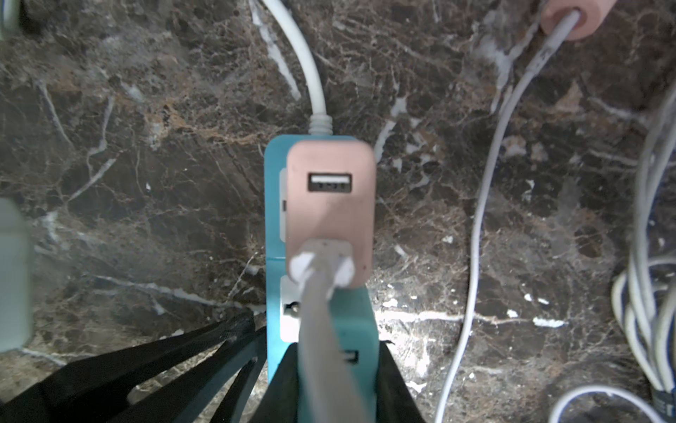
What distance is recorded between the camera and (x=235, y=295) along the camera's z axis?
6.13 inches

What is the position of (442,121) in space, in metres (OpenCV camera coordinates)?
(0.061, -0.050, 0.134)

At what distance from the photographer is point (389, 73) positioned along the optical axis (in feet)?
0.434

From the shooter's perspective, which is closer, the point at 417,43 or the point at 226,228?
the point at 417,43

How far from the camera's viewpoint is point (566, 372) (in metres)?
0.148

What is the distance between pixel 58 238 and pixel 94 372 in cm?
11.7

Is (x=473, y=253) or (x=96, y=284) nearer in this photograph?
(x=473, y=253)

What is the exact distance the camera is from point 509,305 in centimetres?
14.5

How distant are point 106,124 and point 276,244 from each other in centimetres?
13.3

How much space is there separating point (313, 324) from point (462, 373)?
0.468 ft

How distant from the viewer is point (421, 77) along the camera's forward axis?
13.2 cm

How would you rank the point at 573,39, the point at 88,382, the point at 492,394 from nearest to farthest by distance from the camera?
the point at 88,382
the point at 573,39
the point at 492,394

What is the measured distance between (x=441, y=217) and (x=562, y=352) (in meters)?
0.111

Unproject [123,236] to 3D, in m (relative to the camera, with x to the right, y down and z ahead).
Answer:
(-0.139, 0.012, 0.155)

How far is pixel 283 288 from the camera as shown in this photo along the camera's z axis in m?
0.120

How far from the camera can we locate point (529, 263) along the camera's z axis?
0.463 ft

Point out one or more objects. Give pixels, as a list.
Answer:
- thin white cable [478,219]
- pink adapter [330,204]

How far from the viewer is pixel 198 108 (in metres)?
0.141
